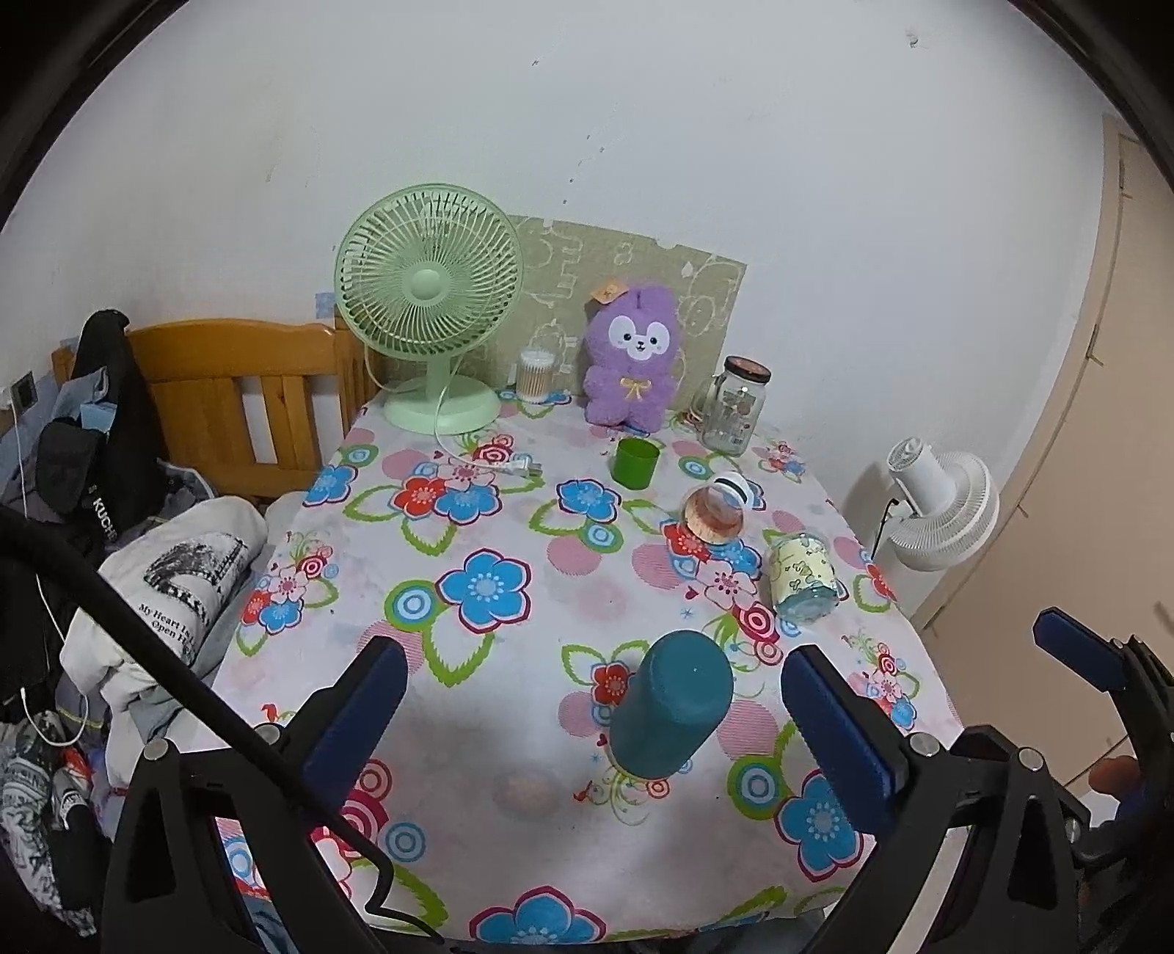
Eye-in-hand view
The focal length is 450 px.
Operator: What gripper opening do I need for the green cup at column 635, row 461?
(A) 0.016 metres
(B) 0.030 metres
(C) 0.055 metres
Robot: (C) 0.055 metres
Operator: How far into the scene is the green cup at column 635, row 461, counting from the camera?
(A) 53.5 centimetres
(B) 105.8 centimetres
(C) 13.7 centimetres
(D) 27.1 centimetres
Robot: (A) 53.5 centimetres
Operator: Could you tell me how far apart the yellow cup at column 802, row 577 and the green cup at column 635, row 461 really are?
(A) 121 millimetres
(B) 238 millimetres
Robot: (B) 238 millimetres
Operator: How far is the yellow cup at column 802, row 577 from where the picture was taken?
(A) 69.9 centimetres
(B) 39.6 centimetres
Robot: (B) 39.6 centimetres
